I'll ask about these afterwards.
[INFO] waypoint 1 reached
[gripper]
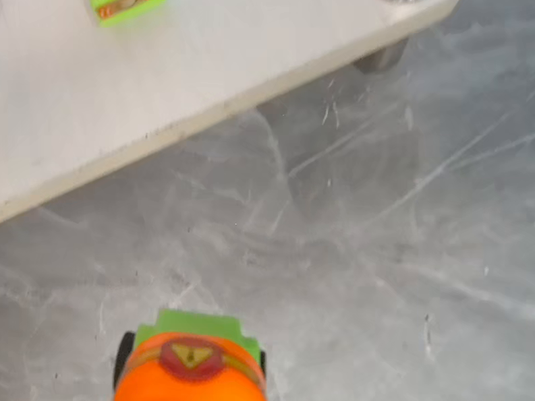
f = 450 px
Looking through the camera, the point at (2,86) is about 17.9 cm away.
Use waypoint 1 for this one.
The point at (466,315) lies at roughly 22.4 cm from the camera.
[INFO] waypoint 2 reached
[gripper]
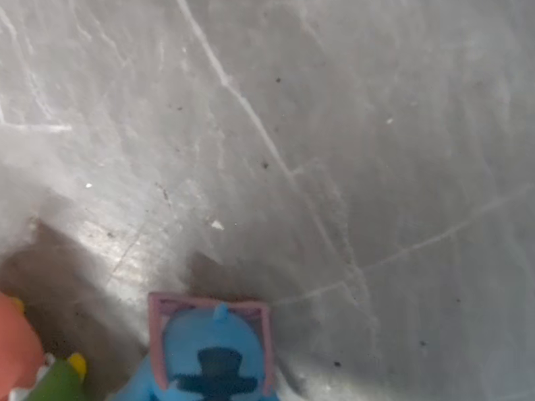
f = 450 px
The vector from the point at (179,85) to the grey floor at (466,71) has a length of 6.4 cm.
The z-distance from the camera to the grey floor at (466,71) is 10.6 cm.
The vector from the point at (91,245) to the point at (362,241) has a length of 7.1 cm.
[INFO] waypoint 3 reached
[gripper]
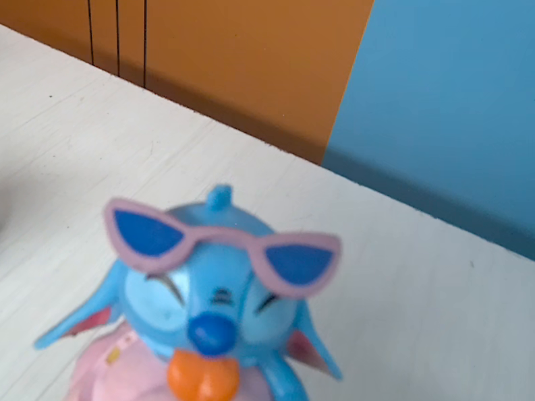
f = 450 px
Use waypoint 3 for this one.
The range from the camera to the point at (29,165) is 16.6 cm.
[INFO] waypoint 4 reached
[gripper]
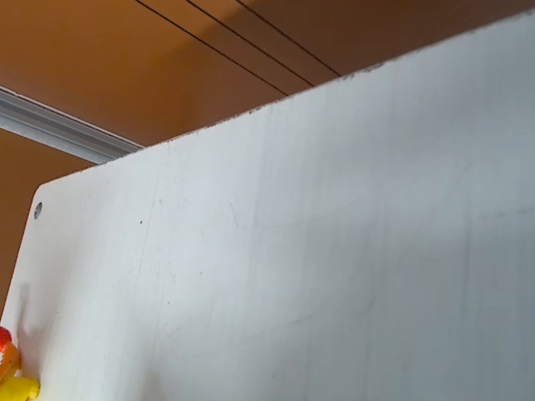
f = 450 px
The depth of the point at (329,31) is 42.8 cm.
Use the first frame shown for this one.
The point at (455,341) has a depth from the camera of 22.3 cm.
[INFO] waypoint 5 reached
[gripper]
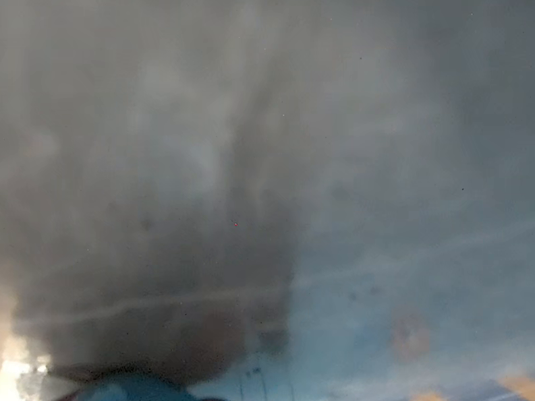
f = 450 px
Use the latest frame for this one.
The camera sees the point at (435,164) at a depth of 3.9 cm.
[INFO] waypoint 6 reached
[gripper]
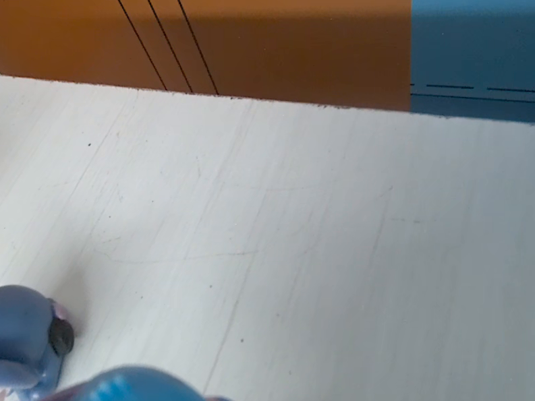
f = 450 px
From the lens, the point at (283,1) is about 38.7 cm away.
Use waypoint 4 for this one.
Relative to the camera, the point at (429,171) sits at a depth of 10.5 cm.
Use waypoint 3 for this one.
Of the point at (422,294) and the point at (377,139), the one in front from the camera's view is the point at (422,294).
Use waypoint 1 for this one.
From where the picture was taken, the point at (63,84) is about 17.8 cm away.
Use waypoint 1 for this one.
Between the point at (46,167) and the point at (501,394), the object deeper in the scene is the point at (501,394).
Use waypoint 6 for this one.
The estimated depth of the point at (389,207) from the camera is 15.0 cm.
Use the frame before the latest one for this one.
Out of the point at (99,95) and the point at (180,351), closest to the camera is the point at (99,95).
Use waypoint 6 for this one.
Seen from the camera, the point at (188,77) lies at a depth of 51.1 cm.
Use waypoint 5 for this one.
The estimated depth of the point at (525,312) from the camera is 8.5 cm.
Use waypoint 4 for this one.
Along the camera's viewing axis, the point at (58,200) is 26.9 cm out.
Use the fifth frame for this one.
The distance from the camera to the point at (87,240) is 3.7 cm.
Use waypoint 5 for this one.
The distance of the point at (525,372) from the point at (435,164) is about 12.4 cm.
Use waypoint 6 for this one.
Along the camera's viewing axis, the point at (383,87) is 43.6 cm out.
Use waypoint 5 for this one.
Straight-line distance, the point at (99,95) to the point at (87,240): 1.7 cm.
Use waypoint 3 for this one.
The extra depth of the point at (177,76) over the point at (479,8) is 13.1 cm.
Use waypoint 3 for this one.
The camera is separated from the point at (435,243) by 18.1 cm.
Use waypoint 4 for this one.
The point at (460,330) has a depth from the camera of 9.3 cm.
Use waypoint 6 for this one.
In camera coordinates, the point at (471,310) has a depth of 13.1 cm.
